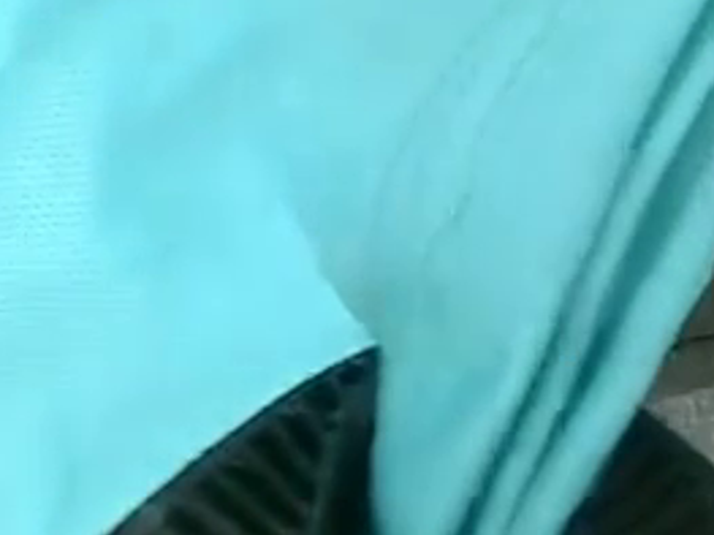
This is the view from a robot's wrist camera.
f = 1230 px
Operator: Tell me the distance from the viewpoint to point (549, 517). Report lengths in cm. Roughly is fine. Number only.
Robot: 11
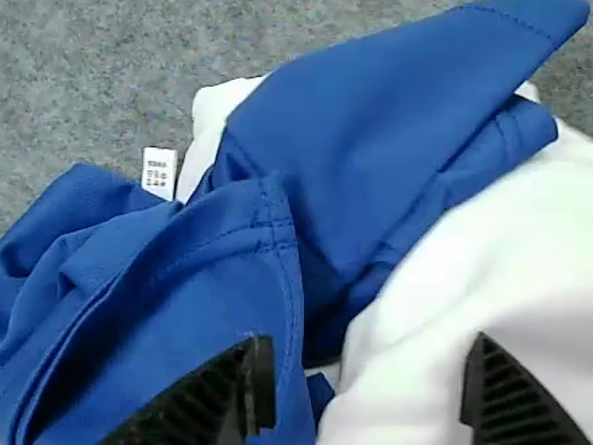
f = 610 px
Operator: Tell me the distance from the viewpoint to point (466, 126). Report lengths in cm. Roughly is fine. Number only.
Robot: 17
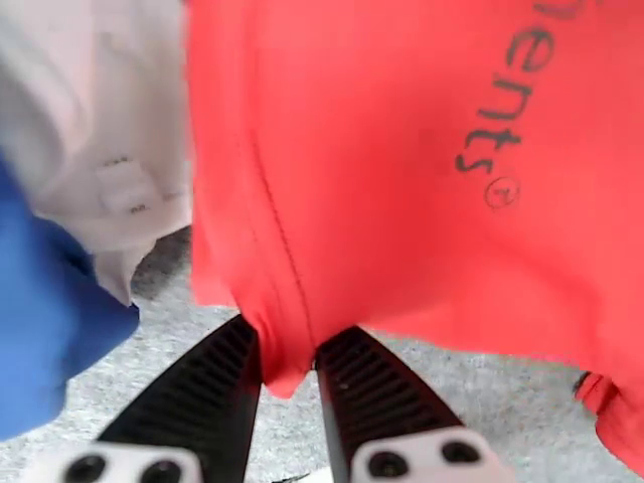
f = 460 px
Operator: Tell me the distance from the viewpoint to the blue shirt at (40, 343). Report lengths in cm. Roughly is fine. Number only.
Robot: 10
